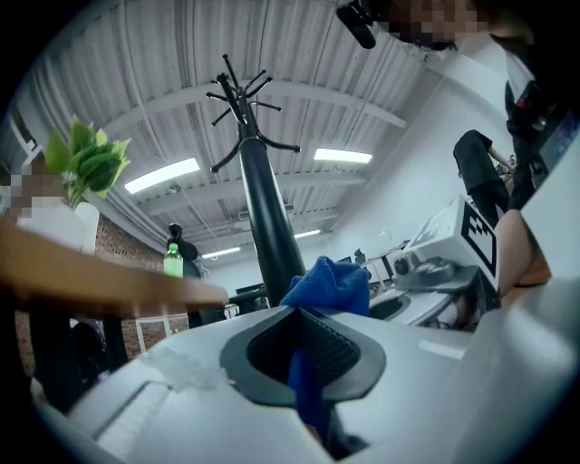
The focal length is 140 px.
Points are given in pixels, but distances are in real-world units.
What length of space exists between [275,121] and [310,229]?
3879 mm

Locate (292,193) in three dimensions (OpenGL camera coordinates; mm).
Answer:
(-106, 1155, -3490)

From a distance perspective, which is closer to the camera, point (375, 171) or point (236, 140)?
point (236, 140)

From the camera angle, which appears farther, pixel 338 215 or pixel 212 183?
pixel 338 215

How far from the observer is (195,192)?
2.193 meters

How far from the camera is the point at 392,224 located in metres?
2.988

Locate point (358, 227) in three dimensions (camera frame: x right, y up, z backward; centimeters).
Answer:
(200.5, 30.6, -419.4)

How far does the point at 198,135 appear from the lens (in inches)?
57.49

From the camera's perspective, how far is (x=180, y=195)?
2060mm

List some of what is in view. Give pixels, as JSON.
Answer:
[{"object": "pole", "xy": [270, 227]}, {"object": "hooks", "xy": [240, 91]}]

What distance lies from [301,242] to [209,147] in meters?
4.409

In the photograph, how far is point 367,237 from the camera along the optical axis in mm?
3926

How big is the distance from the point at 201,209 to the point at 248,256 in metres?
2.701

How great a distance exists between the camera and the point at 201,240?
342.2cm

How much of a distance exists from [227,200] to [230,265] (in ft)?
9.365

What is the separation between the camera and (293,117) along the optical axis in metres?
1.734

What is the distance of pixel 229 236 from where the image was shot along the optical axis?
371.0 cm

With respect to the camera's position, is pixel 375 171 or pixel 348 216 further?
pixel 348 216
